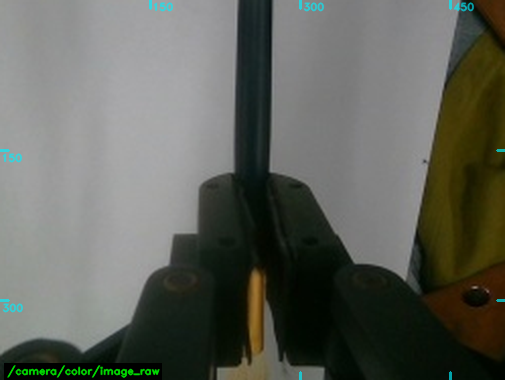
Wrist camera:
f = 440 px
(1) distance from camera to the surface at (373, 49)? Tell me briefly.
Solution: Looks like 20.1 cm.
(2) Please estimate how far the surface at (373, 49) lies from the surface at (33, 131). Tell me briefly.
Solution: Roughly 15.0 cm.
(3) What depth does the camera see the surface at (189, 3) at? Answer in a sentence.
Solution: Its depth is about 18.0 cm.
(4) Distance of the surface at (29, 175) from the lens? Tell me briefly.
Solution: 16.6 cm.
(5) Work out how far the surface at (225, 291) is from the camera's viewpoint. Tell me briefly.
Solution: Somewhere near 7.4 cm.
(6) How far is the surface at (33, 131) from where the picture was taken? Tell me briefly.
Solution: Close to 16.6 cm.
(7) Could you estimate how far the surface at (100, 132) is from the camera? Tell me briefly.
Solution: Roughly 17.3 cm.
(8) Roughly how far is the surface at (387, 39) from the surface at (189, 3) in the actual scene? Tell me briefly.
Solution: 9.0 cm or so.
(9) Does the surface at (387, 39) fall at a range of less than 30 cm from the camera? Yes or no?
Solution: yes
